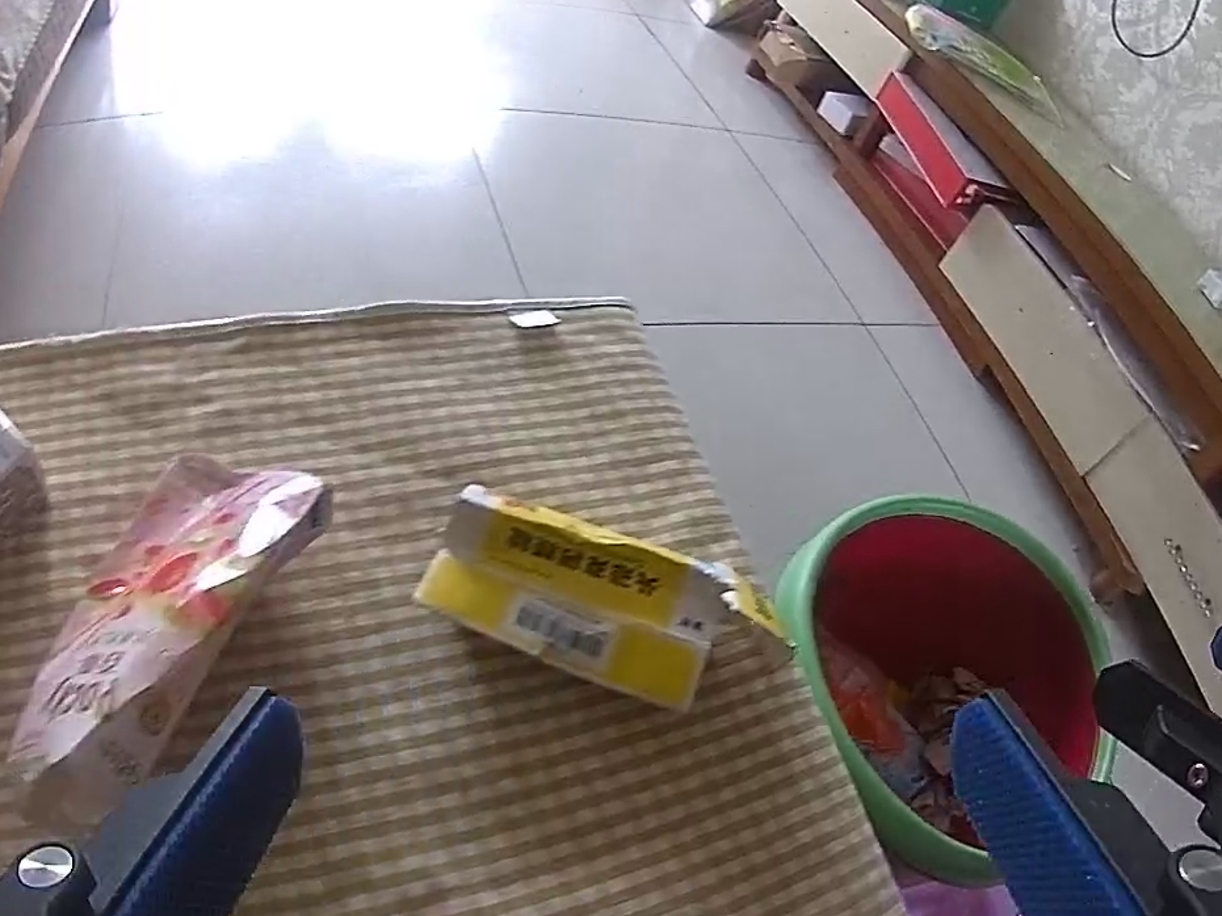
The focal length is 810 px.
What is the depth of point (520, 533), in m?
0.332
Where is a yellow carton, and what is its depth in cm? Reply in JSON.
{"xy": [630, 613], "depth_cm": 32.7}
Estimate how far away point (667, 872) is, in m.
0.296
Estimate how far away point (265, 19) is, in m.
1.441
